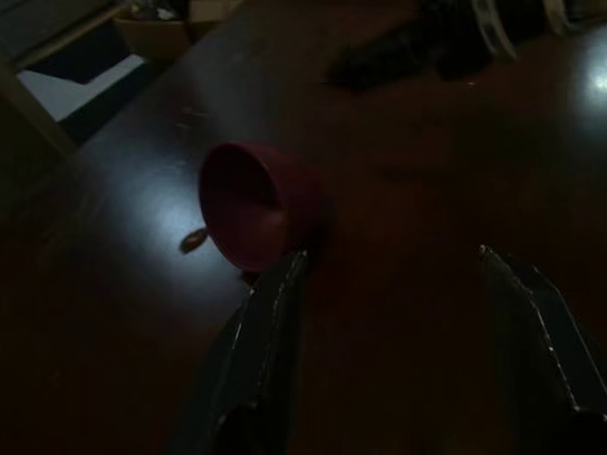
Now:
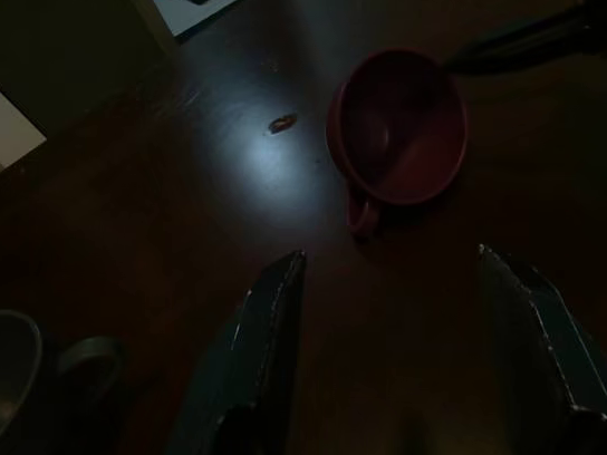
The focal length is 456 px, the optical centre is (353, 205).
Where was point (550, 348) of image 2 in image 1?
on the gripper
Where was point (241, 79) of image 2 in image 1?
[130, 194]
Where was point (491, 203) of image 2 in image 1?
[393, 306]
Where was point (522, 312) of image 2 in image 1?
on the gripper
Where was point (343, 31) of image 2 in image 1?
[229, 130]
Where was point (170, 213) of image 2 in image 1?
[63, 367]
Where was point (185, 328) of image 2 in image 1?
out of view
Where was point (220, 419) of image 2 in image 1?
on the gripper
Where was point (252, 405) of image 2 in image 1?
on the gripper
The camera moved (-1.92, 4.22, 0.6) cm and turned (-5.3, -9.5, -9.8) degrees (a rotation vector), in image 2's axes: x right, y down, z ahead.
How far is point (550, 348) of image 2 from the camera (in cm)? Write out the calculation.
Match in image 1: it moves with the camera, so can't triangulate
Depth by eye ~ 7.3 cm
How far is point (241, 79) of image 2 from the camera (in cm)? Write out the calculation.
Match in image 1: (130, 194)
Lens distortion: small
Without the rotation = (130, 194) rotated by (5.3, 9.5, 9.8) degrees = (224, 124)
Parallax in y = 124 - 79 = 45 px
Pixels from centre = 124 - 205 = -81 px
Depth = (focal length * move down - pixels from centre * move ahead) / parallax = (456 * 4.22 - (-81) * 0.6) / 45 = (1924.32 - (-48.6)) / 45 = 1972.92 / 45 = 43.8 cm
